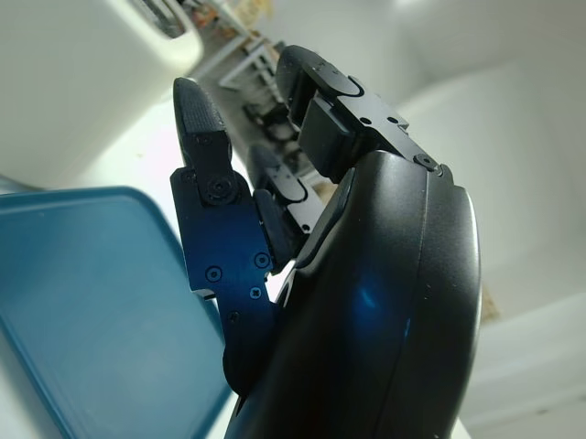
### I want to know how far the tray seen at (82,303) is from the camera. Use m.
0.21 m

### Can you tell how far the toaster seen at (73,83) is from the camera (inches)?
6 in

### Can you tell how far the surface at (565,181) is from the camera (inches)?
121 in

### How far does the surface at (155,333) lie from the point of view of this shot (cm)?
24 cm

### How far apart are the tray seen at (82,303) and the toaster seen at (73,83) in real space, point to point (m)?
0.15 m

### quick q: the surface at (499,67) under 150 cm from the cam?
no

